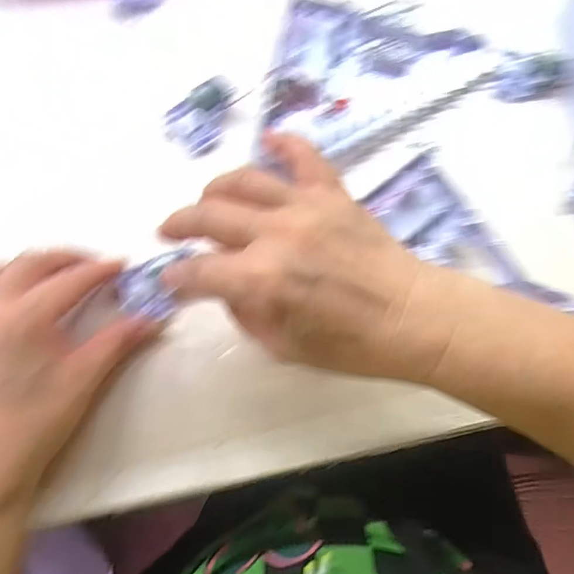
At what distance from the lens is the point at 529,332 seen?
0.187 meters

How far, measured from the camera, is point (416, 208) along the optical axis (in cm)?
29.2

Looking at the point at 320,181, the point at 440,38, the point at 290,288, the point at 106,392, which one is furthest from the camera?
the point at 440,38

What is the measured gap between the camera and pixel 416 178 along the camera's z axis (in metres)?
0.295

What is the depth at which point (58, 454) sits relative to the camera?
9.67 inches

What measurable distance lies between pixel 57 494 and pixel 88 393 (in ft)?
0.180

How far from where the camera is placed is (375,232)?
20.3cm

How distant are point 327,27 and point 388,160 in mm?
103

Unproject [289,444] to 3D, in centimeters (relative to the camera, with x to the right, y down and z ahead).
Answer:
(0.2, 9.2, 27.4)

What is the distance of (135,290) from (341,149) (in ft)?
0.541

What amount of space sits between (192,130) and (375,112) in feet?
0.414

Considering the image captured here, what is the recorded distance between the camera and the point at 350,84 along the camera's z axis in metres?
0.330

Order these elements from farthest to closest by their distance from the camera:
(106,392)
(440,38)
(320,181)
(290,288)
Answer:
(440,38) → (106,392) → (320,181) → (290,288)

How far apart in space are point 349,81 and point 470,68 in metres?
0.090

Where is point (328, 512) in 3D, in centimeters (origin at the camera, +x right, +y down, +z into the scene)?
(2.8, 15.5, 32.0)

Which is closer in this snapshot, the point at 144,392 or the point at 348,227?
the point at 348,227

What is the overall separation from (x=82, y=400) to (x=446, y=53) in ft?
1.103

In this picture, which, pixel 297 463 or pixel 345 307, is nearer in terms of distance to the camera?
pixel 345 307

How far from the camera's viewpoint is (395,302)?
18.9cm

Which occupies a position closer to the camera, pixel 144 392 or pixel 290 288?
pixel 290 288

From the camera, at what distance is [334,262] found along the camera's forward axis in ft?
0.605

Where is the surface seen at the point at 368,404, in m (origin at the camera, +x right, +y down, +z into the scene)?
(0.048, 0.070, 0.276)

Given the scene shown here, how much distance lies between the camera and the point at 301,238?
182 mm
